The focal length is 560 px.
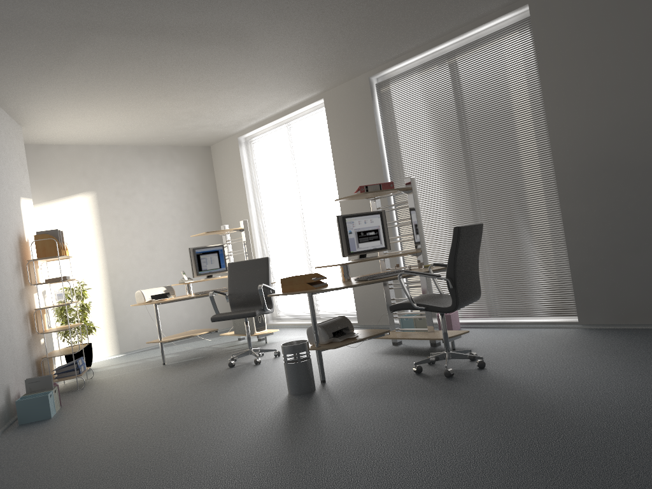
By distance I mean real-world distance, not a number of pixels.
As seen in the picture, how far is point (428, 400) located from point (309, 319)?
4.49 m

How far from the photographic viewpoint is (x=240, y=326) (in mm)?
7101

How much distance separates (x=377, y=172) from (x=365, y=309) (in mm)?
1693

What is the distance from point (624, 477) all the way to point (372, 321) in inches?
190

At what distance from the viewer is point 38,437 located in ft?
13.3

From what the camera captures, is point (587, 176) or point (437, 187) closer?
point (587, 176)

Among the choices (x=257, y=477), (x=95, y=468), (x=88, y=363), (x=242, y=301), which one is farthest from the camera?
(x=88, y=363)

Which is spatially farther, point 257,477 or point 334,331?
point 334,331

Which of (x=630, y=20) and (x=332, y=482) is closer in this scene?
(x=332, y=482)

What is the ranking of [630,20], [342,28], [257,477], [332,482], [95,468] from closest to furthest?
[332,482] → [257,477] → [95,468] → [630,20] → [342,28]

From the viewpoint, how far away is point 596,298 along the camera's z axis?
16.0 ft

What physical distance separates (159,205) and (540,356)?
6.14 metres

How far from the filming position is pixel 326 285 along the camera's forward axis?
460cm

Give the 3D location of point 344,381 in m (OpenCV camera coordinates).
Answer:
(0.14, 1.06, 4.36)

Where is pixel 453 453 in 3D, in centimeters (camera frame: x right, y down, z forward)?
(59, 97, 262)

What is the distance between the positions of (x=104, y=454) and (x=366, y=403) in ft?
5.38

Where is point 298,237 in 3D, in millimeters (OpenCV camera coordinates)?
(-387, -96, 8084)

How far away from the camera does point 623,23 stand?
4.50m

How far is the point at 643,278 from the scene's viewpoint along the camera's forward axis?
4588 mm

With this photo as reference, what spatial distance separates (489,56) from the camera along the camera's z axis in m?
5.46

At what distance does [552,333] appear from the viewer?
495 cm

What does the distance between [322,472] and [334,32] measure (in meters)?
3.96

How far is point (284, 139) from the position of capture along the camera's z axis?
26.0 feet
